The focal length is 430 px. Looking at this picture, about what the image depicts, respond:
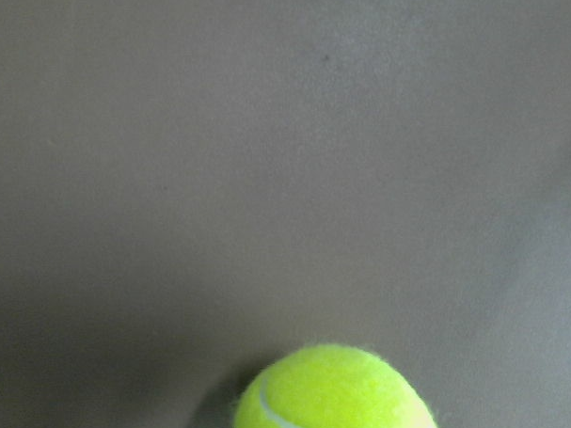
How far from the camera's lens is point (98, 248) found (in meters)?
0.161

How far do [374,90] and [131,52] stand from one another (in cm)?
9.5

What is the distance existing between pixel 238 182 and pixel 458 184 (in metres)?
0.093

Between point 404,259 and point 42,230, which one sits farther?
point 404,259

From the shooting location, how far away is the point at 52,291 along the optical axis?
0.159 m

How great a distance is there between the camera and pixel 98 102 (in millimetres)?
160

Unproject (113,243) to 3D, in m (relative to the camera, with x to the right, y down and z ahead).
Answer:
(-0.064, 0.011, 0.162)

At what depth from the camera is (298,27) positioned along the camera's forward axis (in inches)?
6.72

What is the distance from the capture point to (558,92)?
7.48 inches

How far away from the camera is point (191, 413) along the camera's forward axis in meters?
0.168

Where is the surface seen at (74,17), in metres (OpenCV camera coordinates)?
(-0.076, -0.071, 0.158)

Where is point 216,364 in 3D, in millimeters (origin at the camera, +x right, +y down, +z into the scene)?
(-27, 59, 169)

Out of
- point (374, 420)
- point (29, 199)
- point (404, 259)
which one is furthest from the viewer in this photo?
point (404, 259)

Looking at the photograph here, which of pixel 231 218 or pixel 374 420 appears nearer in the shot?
pixel 374 420

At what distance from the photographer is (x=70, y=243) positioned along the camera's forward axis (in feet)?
0.524

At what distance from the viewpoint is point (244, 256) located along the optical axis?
170 millimetres

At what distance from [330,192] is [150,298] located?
3.17 inches

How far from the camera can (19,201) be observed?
0.514ft

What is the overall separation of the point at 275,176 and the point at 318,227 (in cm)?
2.7

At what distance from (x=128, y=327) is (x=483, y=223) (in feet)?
0.495

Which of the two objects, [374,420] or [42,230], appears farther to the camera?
[42,230]

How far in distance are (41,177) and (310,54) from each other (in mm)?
111

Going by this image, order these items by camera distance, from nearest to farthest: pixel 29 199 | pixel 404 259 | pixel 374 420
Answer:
pixel 374 420 → pixel 29 199 → pixel 404 259
